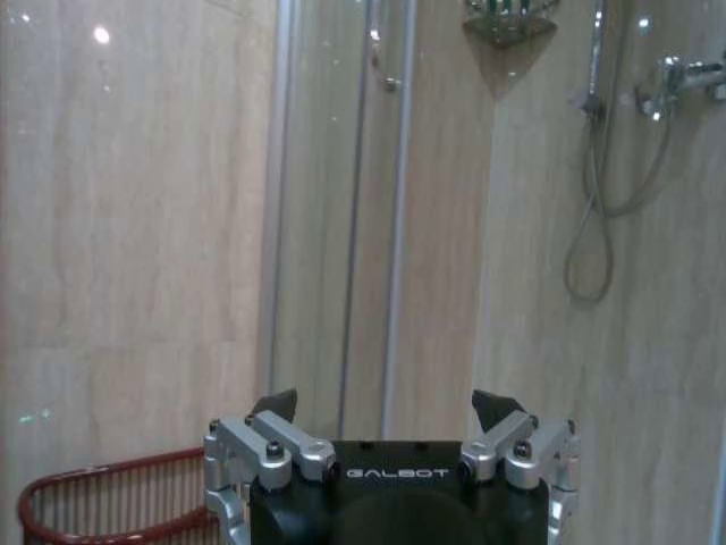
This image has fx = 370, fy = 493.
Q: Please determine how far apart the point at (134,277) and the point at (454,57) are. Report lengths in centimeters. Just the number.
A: 110.3
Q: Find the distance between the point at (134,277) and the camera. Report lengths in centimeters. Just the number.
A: 81.2
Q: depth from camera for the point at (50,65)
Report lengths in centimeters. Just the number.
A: 70.9
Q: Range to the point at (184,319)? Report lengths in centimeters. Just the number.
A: 87.2
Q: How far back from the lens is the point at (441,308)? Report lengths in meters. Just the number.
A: 1.331
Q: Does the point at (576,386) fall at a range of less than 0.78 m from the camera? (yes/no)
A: no
